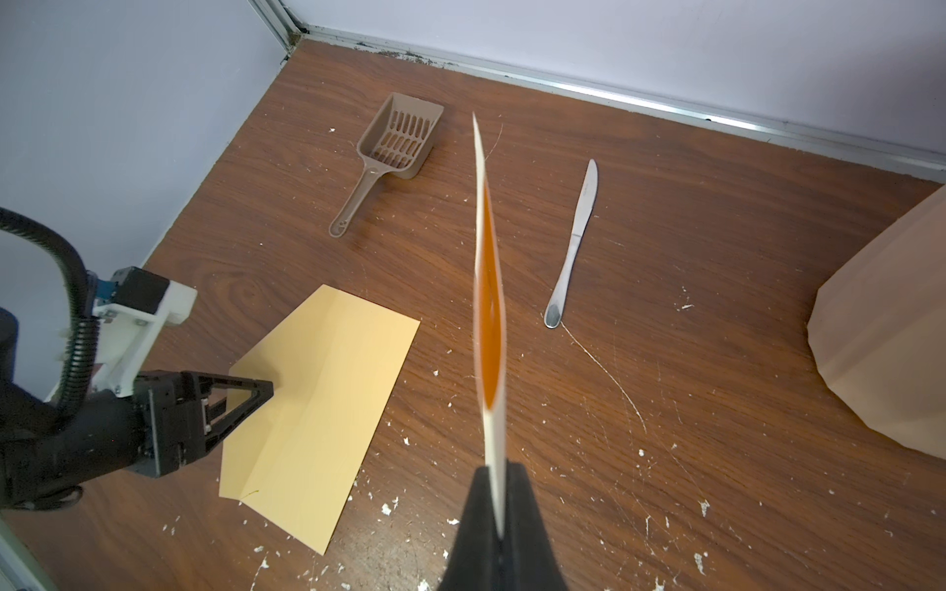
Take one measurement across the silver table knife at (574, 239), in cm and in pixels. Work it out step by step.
Real size ≈ 20.4 cm
Edges: (549, 327), (596, 165)
Apparent size = sqrt((596 - 549)^2 + (327 - 165)^2) = 169 px
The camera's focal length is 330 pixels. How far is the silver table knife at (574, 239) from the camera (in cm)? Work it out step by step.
Depth = focal length * real size / apparent size = 330 * 20.4 / 169 = 39.8 cm
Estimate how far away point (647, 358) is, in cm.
33.4
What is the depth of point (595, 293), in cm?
36.7
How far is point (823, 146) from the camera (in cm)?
36.0
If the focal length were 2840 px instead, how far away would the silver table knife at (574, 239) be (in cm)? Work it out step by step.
Depth = focal length * real size / apparent size = 2840 * 20.4 / 169 = 342.8 cm
